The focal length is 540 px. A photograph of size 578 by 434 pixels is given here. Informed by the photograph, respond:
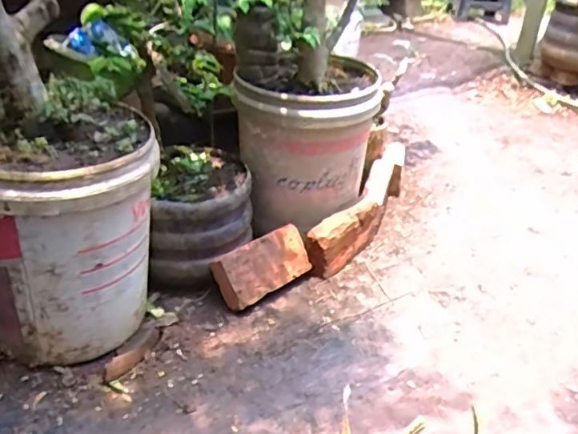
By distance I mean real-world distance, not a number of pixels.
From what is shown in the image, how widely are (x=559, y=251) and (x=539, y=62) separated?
4.503 ft

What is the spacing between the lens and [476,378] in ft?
3.072

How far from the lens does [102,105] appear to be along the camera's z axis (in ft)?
2.928

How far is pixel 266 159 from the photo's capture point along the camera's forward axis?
113.2cm

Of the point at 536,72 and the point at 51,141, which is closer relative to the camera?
the point at 51,141

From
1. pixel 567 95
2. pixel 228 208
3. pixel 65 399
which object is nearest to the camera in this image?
pixel 65 399

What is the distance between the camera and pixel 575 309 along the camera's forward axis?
1123 millimetres

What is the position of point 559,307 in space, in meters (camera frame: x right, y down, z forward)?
(0.560, 0.186, 1.125)

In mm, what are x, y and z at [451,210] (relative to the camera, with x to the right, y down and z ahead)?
(430, -16, 1436)

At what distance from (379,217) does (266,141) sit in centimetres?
40.0

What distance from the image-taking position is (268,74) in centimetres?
109.8

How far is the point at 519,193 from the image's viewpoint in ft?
4.988

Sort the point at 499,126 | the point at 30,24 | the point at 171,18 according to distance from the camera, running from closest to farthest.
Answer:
the point at 30,24
the point at 171,18
the point at 499,126

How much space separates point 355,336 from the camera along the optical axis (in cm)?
101.2

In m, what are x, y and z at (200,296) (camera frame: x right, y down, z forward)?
(-0.175, 0.157, 1.074)

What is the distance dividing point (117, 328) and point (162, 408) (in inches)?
6.49

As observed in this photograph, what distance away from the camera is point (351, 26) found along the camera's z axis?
83.57 inches

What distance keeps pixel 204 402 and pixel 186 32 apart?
62.1 cm

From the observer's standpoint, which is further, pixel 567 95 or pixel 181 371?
pixel 567 95

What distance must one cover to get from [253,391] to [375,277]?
0.404 metres

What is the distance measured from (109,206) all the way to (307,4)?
0.545 metres

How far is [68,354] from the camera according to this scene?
89.3 cm

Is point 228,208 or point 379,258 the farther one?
point 379,258
